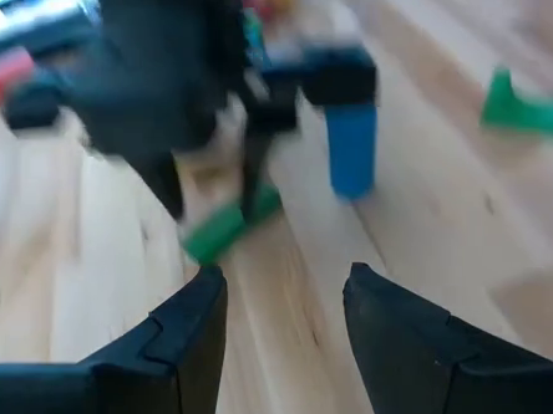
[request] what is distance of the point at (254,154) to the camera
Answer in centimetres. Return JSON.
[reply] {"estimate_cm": 21.2}
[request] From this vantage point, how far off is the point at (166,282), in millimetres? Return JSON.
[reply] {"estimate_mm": 265}
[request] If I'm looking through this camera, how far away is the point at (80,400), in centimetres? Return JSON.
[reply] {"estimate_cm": 3.4}
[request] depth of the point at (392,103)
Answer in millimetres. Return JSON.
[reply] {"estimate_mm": 329}
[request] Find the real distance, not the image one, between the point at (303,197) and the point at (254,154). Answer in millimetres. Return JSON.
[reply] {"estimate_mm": 85}
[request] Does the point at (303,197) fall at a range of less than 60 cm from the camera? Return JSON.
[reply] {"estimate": true}
